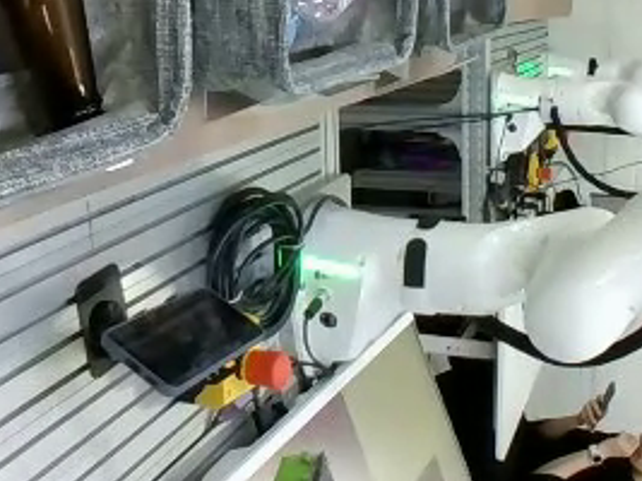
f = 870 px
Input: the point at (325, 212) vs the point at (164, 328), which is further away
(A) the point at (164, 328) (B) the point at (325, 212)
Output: (B)
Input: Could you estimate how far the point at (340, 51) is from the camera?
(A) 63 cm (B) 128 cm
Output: (A)
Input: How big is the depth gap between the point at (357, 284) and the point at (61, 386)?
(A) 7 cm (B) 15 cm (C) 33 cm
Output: (C)
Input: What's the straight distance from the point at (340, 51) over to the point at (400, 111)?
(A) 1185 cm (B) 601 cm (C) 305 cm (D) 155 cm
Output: (D)
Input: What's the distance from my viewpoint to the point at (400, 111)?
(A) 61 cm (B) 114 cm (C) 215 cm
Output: (C)
